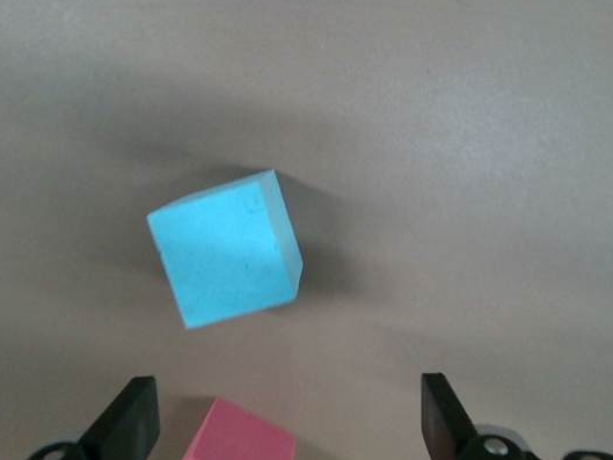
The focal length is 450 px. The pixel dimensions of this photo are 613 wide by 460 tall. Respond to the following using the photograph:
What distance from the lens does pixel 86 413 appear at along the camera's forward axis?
310 mm

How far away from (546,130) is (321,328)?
17.7 centimetres

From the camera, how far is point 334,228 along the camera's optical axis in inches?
10.60

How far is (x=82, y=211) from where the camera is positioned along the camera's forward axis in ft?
0.91

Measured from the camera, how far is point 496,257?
266mm

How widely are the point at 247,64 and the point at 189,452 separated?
0.755ft

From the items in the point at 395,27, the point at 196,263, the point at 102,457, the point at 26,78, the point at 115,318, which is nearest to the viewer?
the point at 102,457

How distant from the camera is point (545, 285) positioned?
268mm

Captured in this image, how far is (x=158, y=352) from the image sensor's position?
296mm

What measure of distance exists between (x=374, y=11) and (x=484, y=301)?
0.598 feet

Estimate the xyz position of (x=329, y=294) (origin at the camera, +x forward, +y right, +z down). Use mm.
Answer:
(279, 14, 40)

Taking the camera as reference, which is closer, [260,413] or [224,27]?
[224,27]

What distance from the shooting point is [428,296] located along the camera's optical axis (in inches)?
10.80

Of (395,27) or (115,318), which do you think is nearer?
(395,27)

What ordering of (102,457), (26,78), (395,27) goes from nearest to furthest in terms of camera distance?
(102,457) < (395,27) < (26,78)

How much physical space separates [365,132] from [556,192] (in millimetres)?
117

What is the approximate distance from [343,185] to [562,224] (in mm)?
131

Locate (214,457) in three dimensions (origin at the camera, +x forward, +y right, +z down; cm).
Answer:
(25.7, -5.2, 12.8)

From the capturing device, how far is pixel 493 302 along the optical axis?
0.27m

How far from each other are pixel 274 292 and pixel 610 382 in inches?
8.96

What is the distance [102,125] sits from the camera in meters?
0.27

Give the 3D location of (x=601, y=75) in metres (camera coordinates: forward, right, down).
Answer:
(0.239, 0.164, -0.086)
